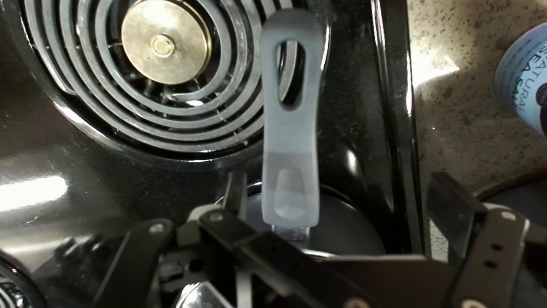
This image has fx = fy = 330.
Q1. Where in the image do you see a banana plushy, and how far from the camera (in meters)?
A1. Not in view

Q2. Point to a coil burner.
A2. column 164, row 38

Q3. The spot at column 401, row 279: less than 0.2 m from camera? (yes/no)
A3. Yes

